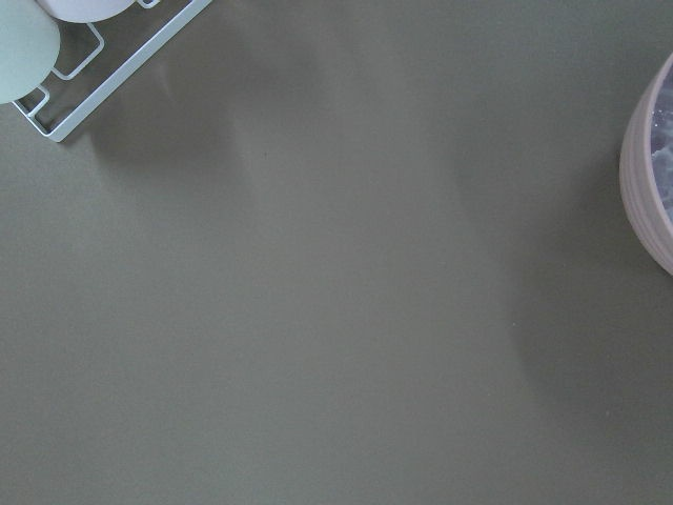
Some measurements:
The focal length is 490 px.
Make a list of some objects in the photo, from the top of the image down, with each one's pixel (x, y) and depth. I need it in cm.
white dish rack: [80, 81]; 39.7 cm
pink bowl: [647, 215]; 29.2 cm

